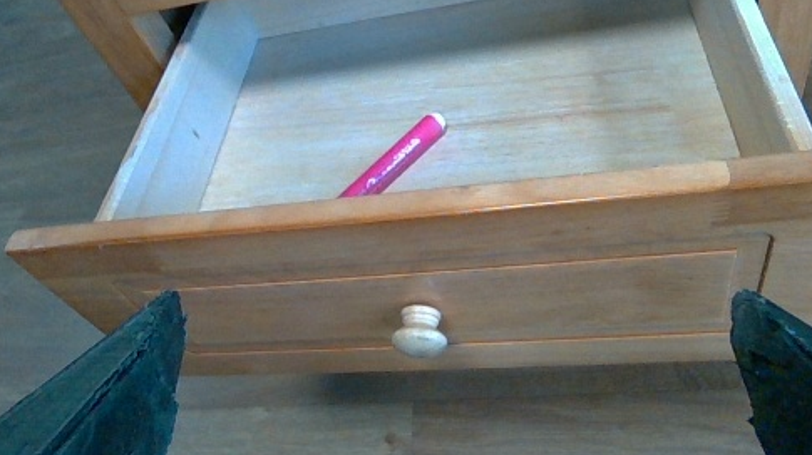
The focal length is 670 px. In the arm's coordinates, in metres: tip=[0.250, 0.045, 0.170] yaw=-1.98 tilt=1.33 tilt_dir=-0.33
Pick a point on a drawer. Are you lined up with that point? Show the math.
Drawer: pixel (456, 226)
Where the gripper would land, going straight down: below the picture
Offset right in the picture ≈ -0.016 m
Offset up in the picture ≈ 0.111 m
Picture right, in the arm's axes = (cos(yaw), sin(yaw)) = (cos(-1.98), sin(-1.98)) = (-0.398, -0.917)
Picture up, in the arm's axes = (-sin(yaw), cos(yaw)) = (0.917, -0.398)
Move = offset right × picture right + offset up × picture up = -0.016 × (-0.398, -0.917) + 0.111 × (0.917, -0.398) = (0.108, -0.030) m
Target = tip + move = (0.250, 0.045) + (0.108, -0.030) = (0.358, 0.015) m
Length of the move = √(0.108² + (-0.030)²) = 0.112 m
Lined up (within 0.02 m)? 0.112 ≥ 0.02, so no
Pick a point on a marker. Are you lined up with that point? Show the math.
Marker: pixel (392, 156)
Where the gripper would land, going straight down: below the picture
Offset right in the picture ≈ -0.066 m
Offset up in the picture ≈ 0.243 m
Picture right, in the arm's axes = (cos(yaw), sin(yaw)) = (cos(-1.98), sin(-1.98)) = (-0.398, -0.917)
Picture up, in the arm's axes = (-sin(yaw), cos(yaw)) = (0.917, -0.398)
Move = offset right × picture right + offset up × picture up = -0.066 × (-0.398, -0.917) + 0.243 × (0.917, -0.398) = (0.249, -0.036) m
Target = tip + move = (0.250, 0.045) + (0.249, -0.036) = (0.499, 0.009) m
Length of the move = √(0.249² + (-0.036)²) = 0.252 m
Lined up (within 0.02 m)? 0.252 ≥ 0.02, so no
